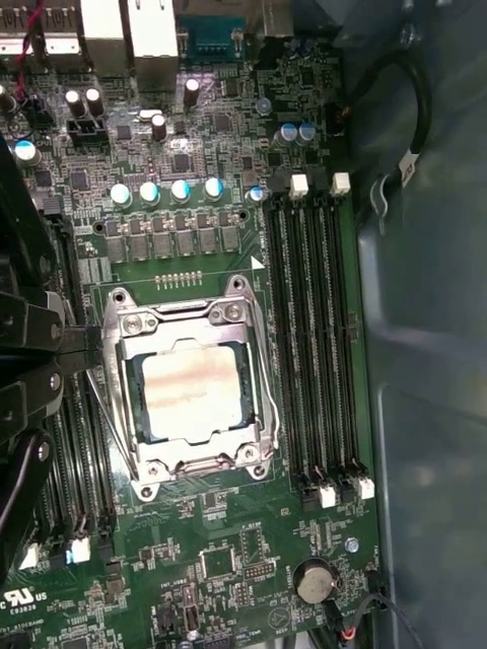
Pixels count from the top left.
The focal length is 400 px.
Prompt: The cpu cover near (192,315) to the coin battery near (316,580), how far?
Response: Around 6.0 inches, point to point.

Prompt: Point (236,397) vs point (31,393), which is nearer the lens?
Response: It's point (31,393).

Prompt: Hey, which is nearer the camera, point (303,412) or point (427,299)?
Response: Closer: point (427,299)

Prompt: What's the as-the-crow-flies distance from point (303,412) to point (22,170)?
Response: Roughly 6.7 inches in a straight line.

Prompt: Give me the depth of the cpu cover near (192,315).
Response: 7.3 inches, roughly.

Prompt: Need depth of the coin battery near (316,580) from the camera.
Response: It's roughly 8.2 inches from the lens.

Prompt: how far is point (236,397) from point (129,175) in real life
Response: Looks like 4.4 inches.

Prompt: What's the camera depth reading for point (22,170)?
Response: The depth is 6.8 inches.

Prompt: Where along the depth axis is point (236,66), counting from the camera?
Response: 7.3 inches, roughly.

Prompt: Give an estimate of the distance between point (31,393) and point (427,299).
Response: Roughly 5.7 inches.

